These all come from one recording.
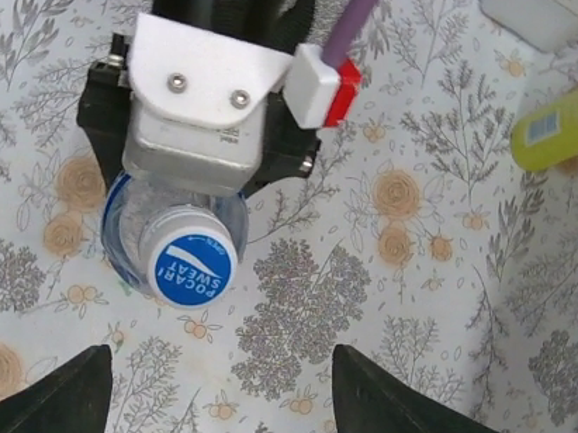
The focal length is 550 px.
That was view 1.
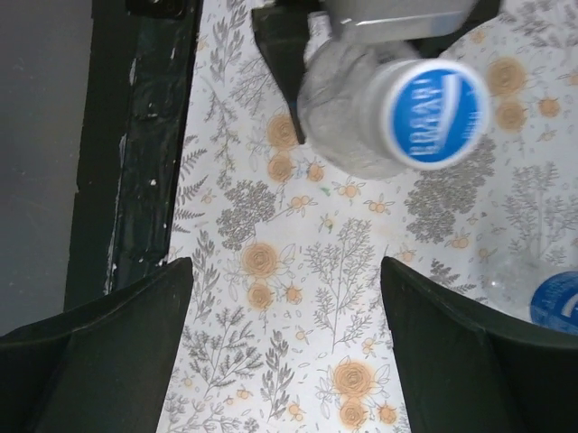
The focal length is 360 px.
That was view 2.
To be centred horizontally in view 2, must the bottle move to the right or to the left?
left

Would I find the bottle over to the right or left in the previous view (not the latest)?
left

